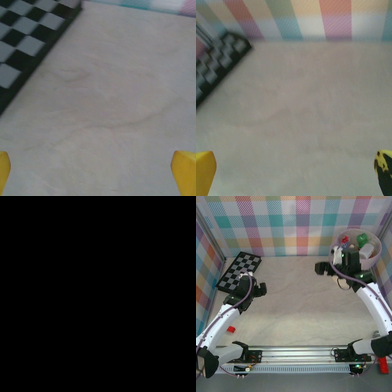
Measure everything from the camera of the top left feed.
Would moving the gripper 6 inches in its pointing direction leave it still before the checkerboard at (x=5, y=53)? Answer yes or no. Yes
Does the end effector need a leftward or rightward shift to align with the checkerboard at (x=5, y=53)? Left
